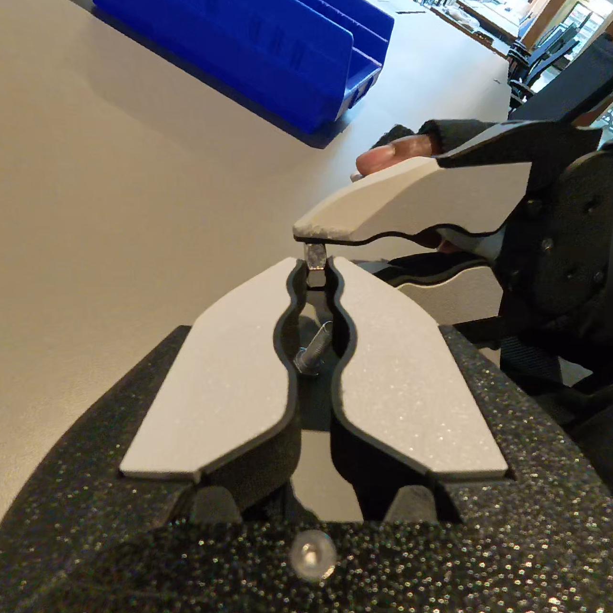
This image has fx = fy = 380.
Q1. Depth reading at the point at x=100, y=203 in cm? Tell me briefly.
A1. 23.4 cm, roughly.

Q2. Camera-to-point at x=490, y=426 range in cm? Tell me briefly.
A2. The camera is 7.2 cm from the point at x=490, y=426.

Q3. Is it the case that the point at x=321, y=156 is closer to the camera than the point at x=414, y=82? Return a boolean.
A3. true

